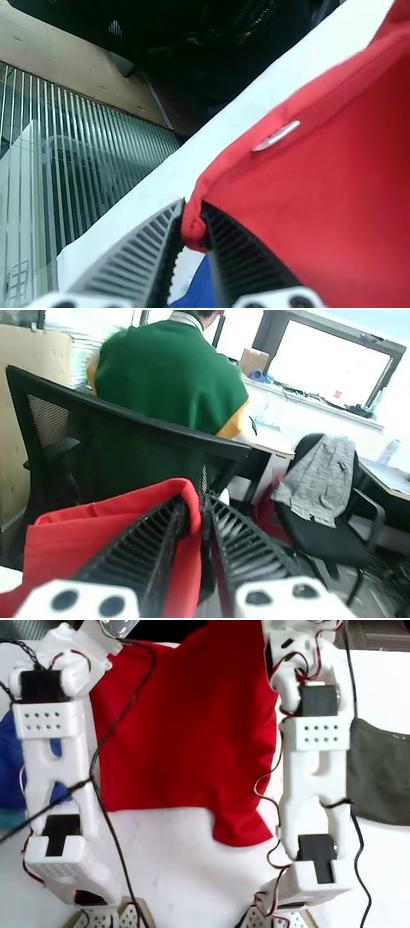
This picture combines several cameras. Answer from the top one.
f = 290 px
### Range to point column 112, row 235? (Unit: cm) Format: JSON
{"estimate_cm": 49.4}

### Determine whether point column 33, row 136 is positioned at a distance of less than 100 cm from the camera. Format: JSON
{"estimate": true}

### Which has the larger distance to the camera, point column 250, row 284 or point column 146, row 133? Format: JSON
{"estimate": "point column 146, row 133"}

### Say the depth of point column 167, row 54. (Unit: cm) Format: JSON
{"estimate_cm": 67.6}

### What's the as-the-crow-flies distance from point column 221, row 259 to point column 250, row 284? (Unit: cm) Format: JSON
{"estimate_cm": 1.5}

### What's the depth to point column 221, row 259? (Unit: cm) Format: JSON
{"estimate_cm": 9.6}

### Distance of point column 189, row 225 from the lens? (Unit: cm) Format: JSON
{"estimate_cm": 11.9}

